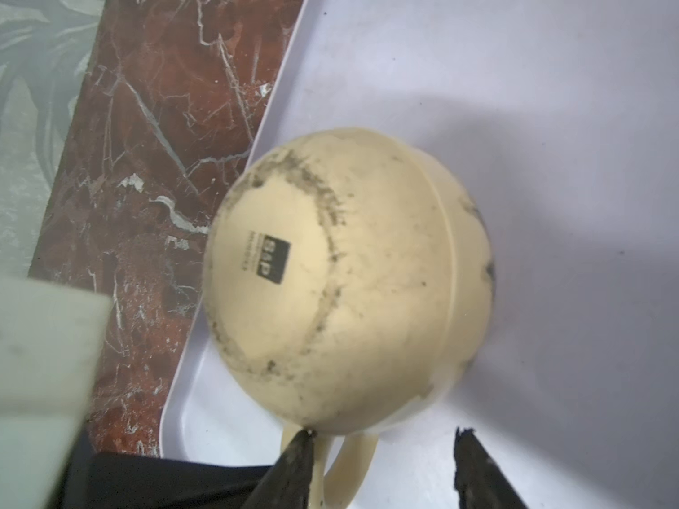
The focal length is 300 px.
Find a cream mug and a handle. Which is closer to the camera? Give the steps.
Cream mug: pixel (350, 283), depth ≈ 7.5 cm
Handle: pixel (335, 487), depth ≈ 11.4 cm
Compare the depths: 7.5 < 11.4
Answer: cream mug
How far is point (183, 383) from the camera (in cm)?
22.6
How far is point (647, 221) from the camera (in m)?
0.114
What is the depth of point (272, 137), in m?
0.210
